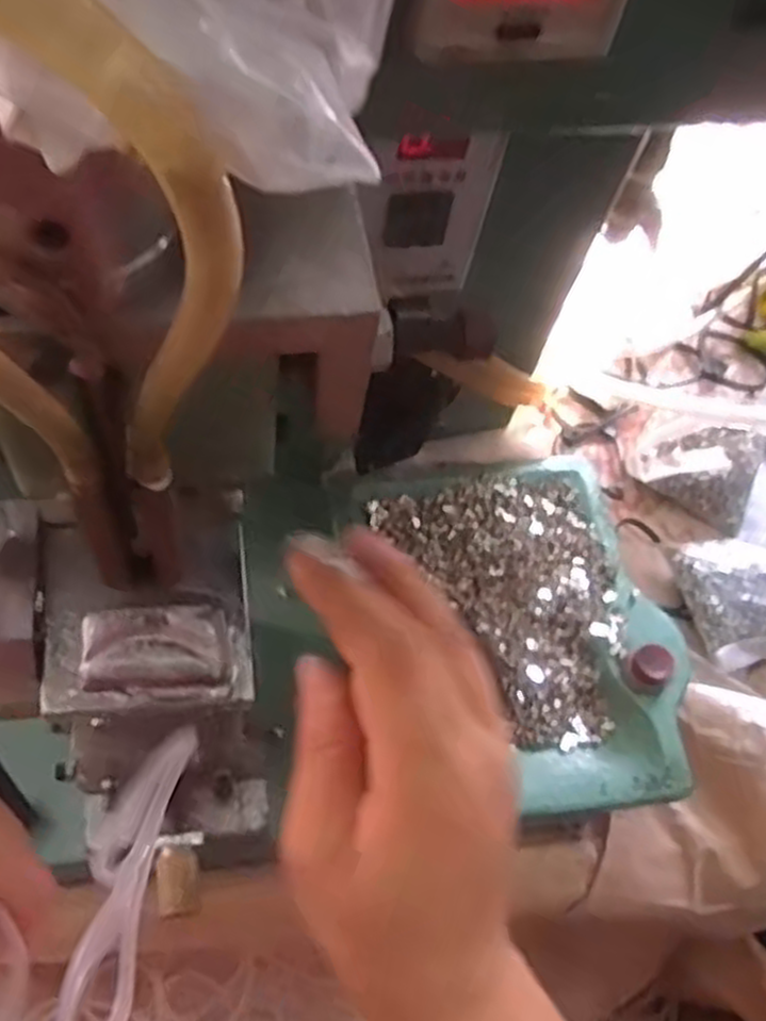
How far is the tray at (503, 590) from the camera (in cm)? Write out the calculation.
Endpoints: (457, 466), (645, 805)
Physical size ~ 20.9 cm
Apparent size = sqrt((645 - 457)**2 + (805 - 466)**2) = 388 px
Focal length ~ 840 px
Distance = focal length * physical size / apparent size = 840 * 20.9 / 388 = 45.2 cm
